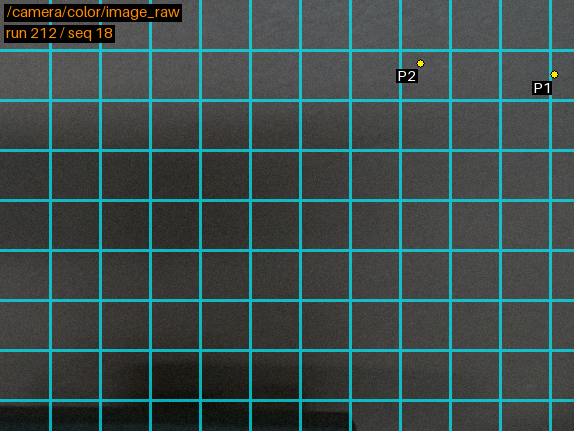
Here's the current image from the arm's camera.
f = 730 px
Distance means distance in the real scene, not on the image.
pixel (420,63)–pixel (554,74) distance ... 2.5 cm
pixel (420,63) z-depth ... 14.5 cm
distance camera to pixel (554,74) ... 14.7 cm
